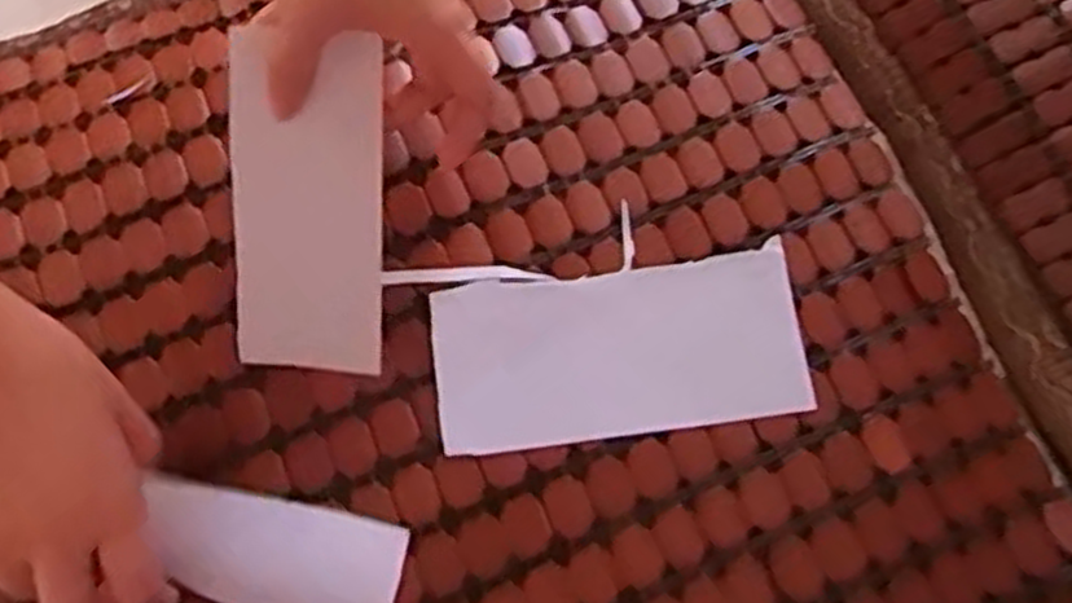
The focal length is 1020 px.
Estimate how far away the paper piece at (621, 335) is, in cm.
42.0
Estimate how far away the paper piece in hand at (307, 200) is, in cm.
40.5
